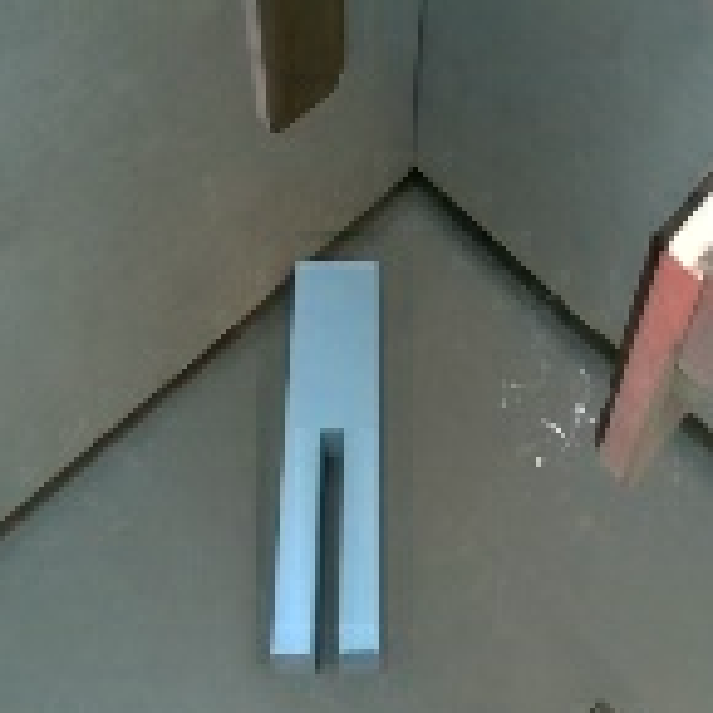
In terms of distance from the camera, by what margin does the point at (479, 287) exceed the point at (12, 223) in centimeters? 6.3 centimeters
Find the distance between the point at (100, 331) and the camera. (in centimeters) 33.6 centimeters
Guess how far the point at (597, 390) is from the lens. (in centimeters) 34.9 centimeters
How far away from the viewer does the point at (233, 297) sit in centimeters? 36.4 centimeters
